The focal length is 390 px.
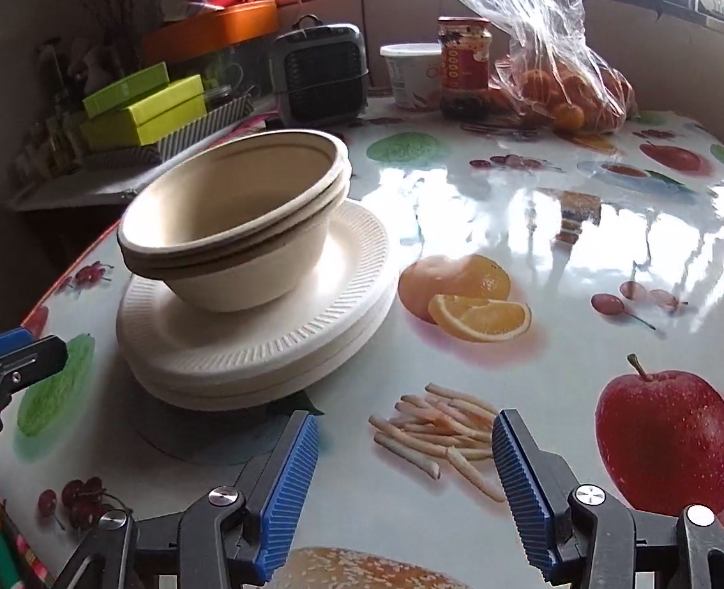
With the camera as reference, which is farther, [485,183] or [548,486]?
[485,183]

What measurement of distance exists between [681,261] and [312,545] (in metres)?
0.284

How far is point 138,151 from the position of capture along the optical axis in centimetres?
52.2

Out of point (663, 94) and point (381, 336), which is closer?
point (381, 336)

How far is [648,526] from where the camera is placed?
5.7 centimetres

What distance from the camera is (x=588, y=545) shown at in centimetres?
5.5

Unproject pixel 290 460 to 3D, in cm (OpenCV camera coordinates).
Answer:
(-1.8, 4.1, 9.1)

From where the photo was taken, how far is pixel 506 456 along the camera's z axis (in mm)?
95

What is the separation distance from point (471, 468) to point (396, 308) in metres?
0.098

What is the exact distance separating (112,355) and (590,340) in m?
0.288

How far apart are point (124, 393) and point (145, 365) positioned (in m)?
0.048

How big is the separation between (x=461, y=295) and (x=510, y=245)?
59 mm

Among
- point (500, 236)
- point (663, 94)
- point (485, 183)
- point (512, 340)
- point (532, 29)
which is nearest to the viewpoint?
point (512, 340)

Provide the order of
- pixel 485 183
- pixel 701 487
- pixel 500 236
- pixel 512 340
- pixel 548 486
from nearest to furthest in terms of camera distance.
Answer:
1. pixel 548 486
2. pixel 701 487
3. pixel 512 340
4. pixel 500 236
5. pixel 485 183

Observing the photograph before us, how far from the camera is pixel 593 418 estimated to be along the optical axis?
14.4 centimetres

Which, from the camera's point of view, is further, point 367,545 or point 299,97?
point 299,97

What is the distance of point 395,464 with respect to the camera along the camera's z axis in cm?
14.7

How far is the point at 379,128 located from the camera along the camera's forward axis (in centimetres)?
44.4

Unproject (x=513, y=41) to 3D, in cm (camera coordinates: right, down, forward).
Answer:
(18.8, -33.7, 41.1)

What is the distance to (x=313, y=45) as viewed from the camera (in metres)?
0.393

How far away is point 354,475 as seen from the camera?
0.479ft

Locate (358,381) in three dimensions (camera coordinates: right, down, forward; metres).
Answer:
(-0.002, 0.040, 0.181)

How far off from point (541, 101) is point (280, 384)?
43.7 centimetres
